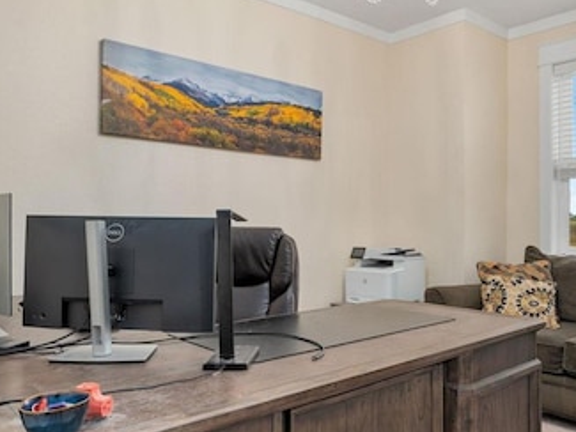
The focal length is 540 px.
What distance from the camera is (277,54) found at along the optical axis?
3.84 metres

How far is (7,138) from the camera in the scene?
9.29 ft

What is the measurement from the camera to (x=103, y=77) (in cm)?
311

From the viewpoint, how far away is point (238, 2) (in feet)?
12.0

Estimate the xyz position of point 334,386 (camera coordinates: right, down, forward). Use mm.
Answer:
(110, 399, 1224)

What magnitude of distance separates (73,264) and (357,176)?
307 centimetres

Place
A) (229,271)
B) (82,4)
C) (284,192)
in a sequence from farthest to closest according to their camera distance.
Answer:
(284,192), (82,4), (229,271)

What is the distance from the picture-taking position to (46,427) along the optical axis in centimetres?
89

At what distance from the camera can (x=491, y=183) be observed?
411cm

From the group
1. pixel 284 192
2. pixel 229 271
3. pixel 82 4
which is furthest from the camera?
pixel 284 192

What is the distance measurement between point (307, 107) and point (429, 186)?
1121 millimetres

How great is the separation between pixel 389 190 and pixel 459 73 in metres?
1.08

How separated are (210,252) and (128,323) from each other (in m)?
0.29

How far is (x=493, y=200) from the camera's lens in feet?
13.5

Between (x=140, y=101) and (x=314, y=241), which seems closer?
(x=140, y=101)

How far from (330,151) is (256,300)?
1.83 metres

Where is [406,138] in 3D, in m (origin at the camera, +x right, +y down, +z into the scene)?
(0.98, -0.62, 4.35)

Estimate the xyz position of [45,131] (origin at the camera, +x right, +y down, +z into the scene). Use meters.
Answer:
(-1.21, -0.42, 2.94)

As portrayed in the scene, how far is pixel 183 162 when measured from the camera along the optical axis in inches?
134

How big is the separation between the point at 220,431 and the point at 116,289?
21.7 inches

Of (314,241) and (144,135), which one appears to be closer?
(144,135)

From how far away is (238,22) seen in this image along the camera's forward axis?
3.66 metres
